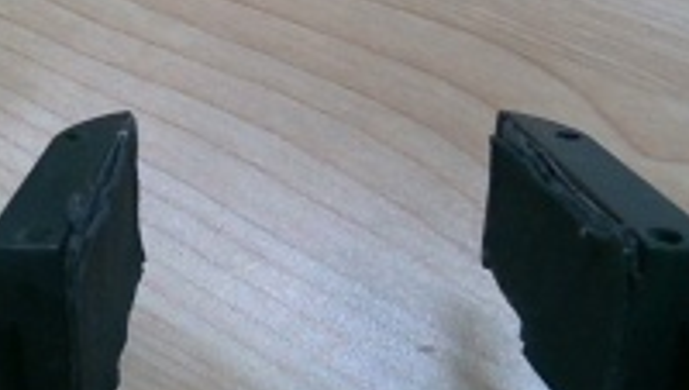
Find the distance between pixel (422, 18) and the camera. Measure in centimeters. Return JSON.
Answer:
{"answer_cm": 16.7}
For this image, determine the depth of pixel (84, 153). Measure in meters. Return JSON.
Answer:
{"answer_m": 0.084}
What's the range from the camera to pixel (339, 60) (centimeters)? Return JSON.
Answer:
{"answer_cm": 16.3}
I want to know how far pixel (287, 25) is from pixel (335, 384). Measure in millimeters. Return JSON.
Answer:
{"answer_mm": 79}
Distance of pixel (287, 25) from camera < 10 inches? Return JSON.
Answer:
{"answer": true}
